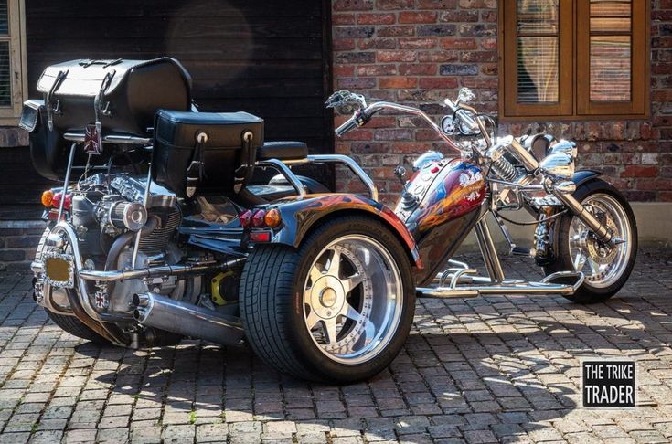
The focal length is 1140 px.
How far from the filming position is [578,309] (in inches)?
265

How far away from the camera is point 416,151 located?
9102 millimetres

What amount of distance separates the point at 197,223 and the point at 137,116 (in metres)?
0.64

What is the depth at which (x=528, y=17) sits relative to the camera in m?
9.30

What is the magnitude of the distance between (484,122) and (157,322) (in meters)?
2.28

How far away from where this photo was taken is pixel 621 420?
4445 millimetres

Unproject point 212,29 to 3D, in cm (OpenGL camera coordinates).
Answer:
(-97, 150, -892)

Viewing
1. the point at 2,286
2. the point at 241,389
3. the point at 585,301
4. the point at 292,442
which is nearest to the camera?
the point at 292,442

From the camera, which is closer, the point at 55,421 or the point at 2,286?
the point at 55,421

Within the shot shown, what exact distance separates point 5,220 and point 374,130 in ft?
9.76

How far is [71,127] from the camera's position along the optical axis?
529cm

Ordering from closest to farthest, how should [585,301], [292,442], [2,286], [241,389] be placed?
[292,442] < [241,389] < [585,301] < [2,286]

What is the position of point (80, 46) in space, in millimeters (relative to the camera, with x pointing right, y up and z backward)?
(-1991, 1374, -8906)

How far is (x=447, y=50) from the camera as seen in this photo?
9.08 metres

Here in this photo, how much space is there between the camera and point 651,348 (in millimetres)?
5688

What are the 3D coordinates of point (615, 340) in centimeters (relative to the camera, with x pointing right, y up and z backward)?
(144, -61, -589)

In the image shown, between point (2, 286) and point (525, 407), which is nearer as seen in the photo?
point (525, 407)

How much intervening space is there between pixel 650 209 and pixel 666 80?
3.47ft

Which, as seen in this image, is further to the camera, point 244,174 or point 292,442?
point 244,174

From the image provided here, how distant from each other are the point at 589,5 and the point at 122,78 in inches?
212

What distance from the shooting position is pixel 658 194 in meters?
9.34

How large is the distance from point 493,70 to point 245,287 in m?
4.75

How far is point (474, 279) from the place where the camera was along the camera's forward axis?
6305 millimetres
